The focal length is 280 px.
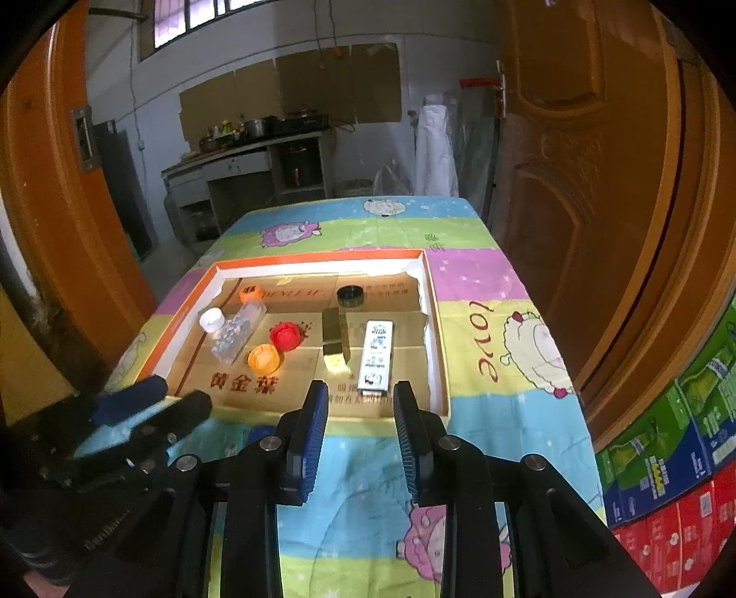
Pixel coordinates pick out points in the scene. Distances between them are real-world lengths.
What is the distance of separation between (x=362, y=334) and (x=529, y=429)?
182 millimetres

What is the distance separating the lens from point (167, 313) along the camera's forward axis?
35.1cm

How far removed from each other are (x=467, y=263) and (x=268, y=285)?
0.918 ft

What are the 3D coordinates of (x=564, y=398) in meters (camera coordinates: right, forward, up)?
(0.188, 0.207, -0.078)

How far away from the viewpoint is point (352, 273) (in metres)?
0.37

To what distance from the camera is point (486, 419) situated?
207 mm

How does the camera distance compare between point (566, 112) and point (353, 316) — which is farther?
point (566, 112)

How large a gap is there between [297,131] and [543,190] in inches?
55.06

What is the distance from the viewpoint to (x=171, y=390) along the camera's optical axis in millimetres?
249

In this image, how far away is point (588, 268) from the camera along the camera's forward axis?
18.36 inches

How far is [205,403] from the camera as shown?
0.451ft

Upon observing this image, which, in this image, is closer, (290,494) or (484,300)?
(290,494)

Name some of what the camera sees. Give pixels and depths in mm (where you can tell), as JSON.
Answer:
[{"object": "wooden door", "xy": [598, 161]}, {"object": "cartoon-sheep cloth", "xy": [483, 295], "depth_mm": 326}]

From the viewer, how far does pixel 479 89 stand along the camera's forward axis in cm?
104.7

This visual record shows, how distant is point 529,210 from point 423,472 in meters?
0.93

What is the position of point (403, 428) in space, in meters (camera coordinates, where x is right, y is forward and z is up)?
(0.013, 0.088, -0.037)

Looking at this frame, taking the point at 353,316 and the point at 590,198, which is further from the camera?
the point at 590,198

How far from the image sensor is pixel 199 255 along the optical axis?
1947mm
